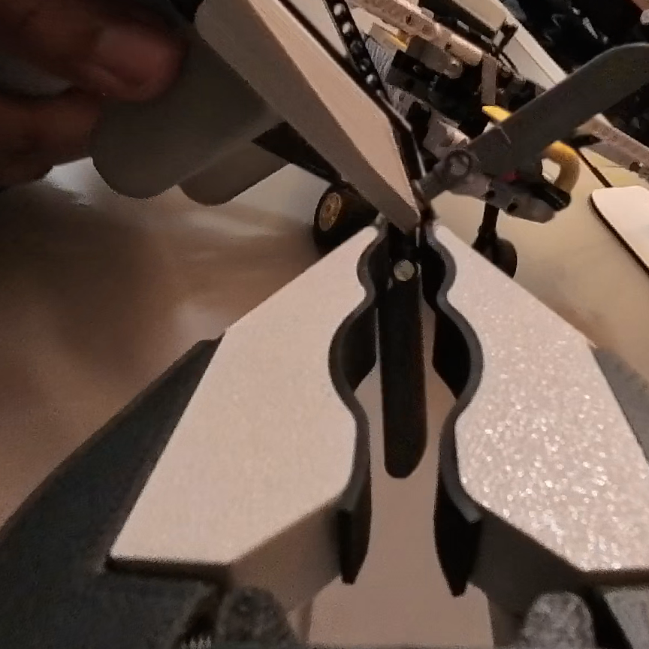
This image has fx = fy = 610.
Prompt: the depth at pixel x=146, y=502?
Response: 75 millimetres

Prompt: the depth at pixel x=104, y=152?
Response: 152 millimetres

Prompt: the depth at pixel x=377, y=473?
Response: 218 millimetres

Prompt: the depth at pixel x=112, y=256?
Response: 220 millimetres

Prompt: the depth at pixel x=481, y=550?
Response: 71 millimetres

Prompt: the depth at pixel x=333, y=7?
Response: 236 millimetres

